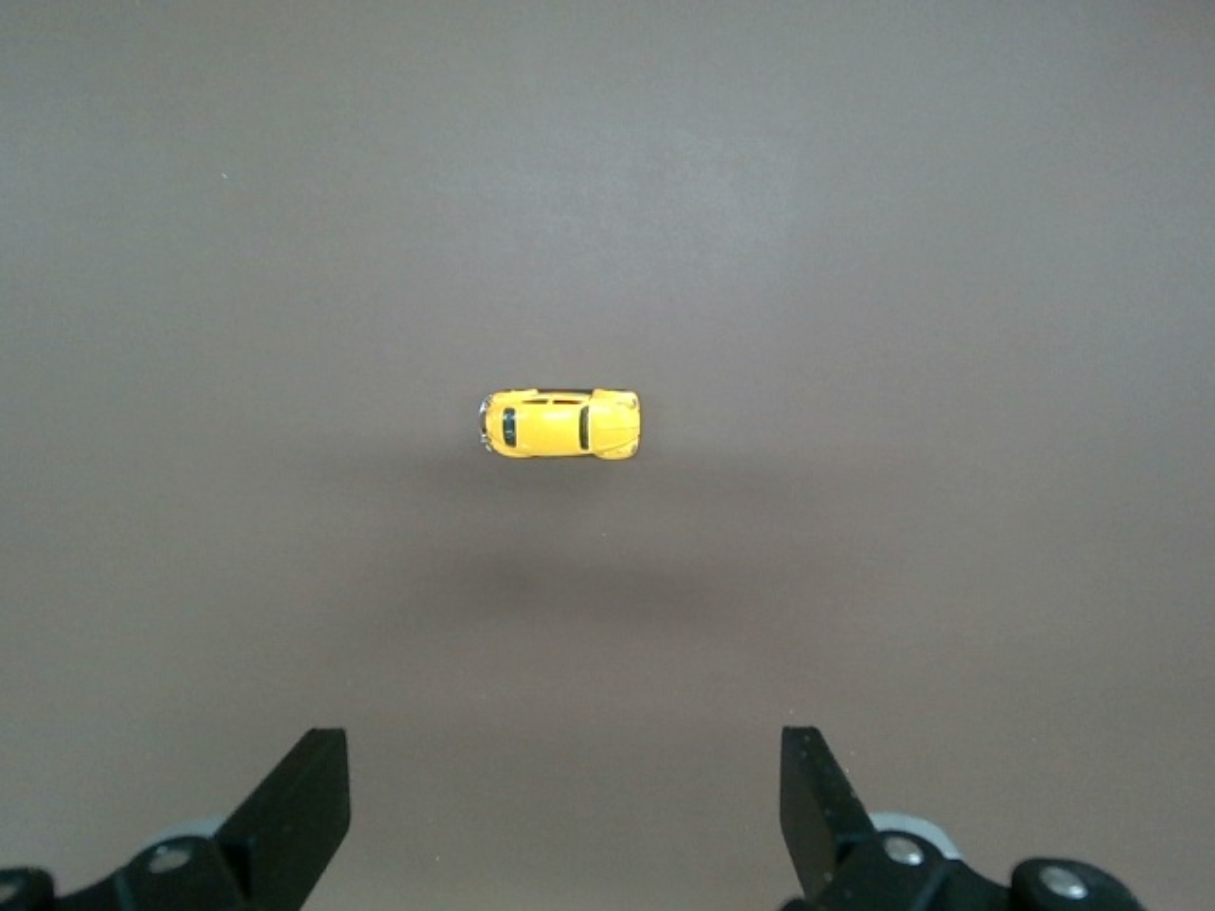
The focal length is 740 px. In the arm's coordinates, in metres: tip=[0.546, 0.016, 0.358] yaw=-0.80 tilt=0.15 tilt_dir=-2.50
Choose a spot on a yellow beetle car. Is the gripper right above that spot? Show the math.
Yellow beetle car: pixel (524, 422)
Spot straight below the gripper: (607, 439)
Gap right in the image: about -0.055 m
Gap up in the image: about 0.014 m
Image right, in the arm's axes = (cos(yaw), sin(yaw)) = (cos(-0.80), sin(-0.80)) = (0.697, -0.717)
Image up, in the arm's axes = (-sin(yaw), cos(yaw)) = (0.717, 0.697)
Move = gap right * image right + gap up * image up = -0.055 * (0.697, -0.717) + 0.014 * (0.717, 0.697) = (-0.028, 0.049) m
Target = tip + move = (0.546, 0.016) + (-0.028, 0.049) = (0.518, 0.065) m
Length of the move = sqrt((-0.028)^2 + 0.049^2) = 0.056 m
Lined up (within 0.02 m)? 0.056 >= 0.02, so no
